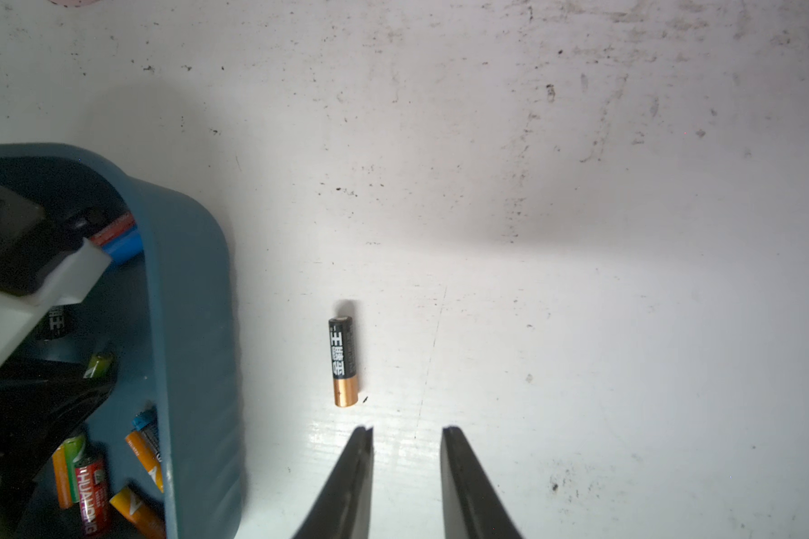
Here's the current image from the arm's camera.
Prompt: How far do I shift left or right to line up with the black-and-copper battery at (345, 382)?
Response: 3.2 centimeters left

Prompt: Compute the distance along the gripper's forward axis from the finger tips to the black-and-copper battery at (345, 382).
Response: 6.9 centimeters

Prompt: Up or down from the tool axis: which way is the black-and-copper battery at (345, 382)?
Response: down

